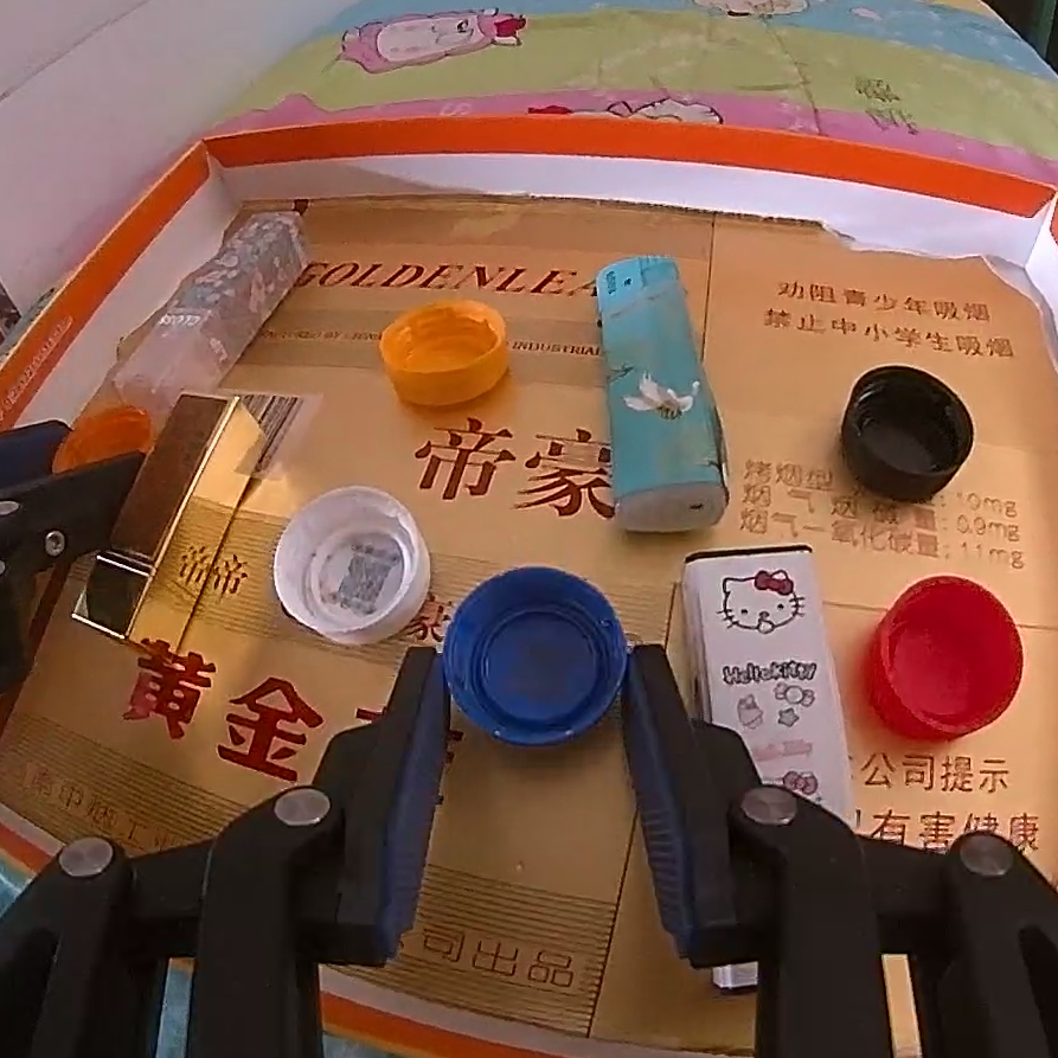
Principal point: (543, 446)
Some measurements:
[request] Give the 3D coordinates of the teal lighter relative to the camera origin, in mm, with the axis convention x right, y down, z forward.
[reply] (26, -9, 143)
